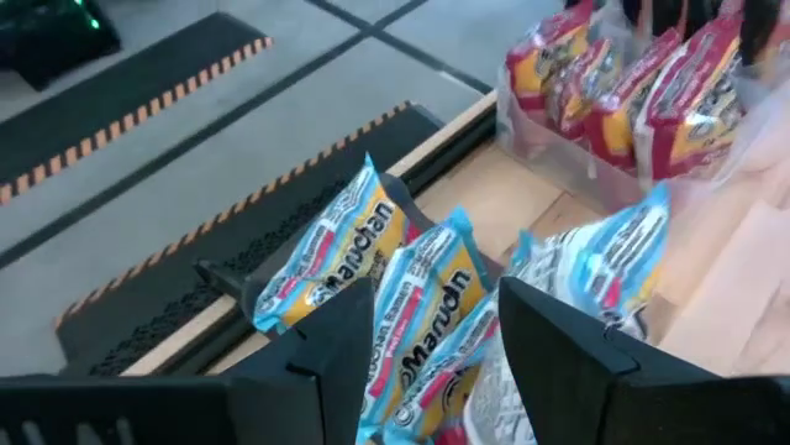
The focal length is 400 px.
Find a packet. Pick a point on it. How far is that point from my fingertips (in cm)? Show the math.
Where the fingertips would meet: pixel (435, 295), depth ≈ 11.0 cm
Packet: pixel (354, 235), depth ≈ 25.9 cm
Ahead = object depth - fingertip depth = 25.9 - 11.0 = 14.9 cm
Right of the fingertips ≈ -3.8 cm
Down from the fingertips ≈ -1.3 cm
Total distance = √(ahead² + right² + down²) = √(14.9² + (-3.8)² + (-1.3)²) = 15.4 cm
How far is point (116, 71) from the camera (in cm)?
198.2
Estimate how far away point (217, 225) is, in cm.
139.9
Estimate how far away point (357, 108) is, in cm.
170.2
